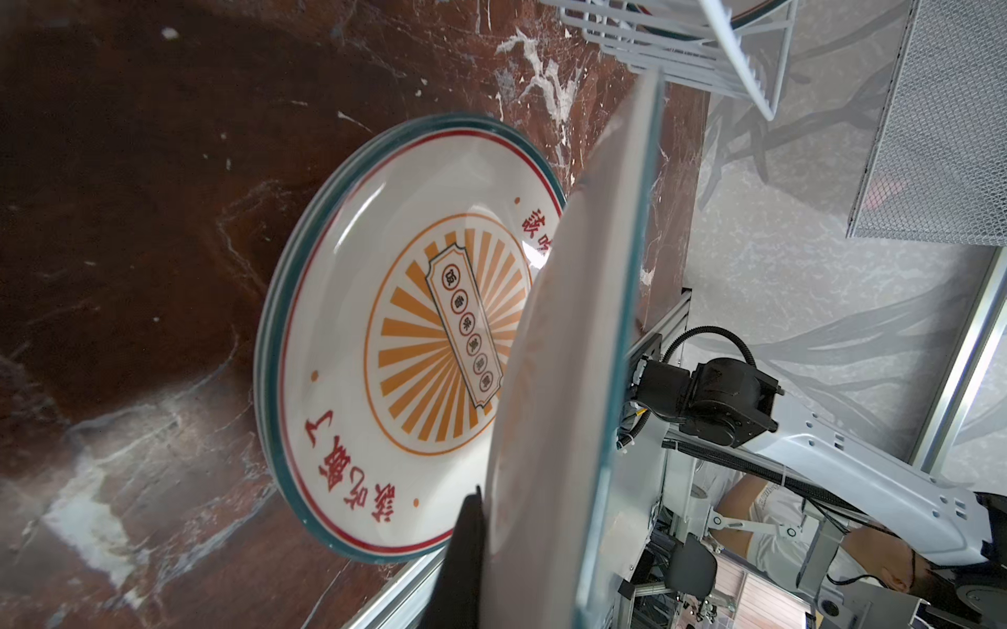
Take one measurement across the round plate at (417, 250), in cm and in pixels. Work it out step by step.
Real span ≈ 16.1 cm
Edge pixels: (331, 547), (453, 115)
Span in the image = √((453 − 331)² + (547 − 115)²) = 449 px
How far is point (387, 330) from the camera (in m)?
0.146
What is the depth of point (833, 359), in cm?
60.5
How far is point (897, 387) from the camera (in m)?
0.564
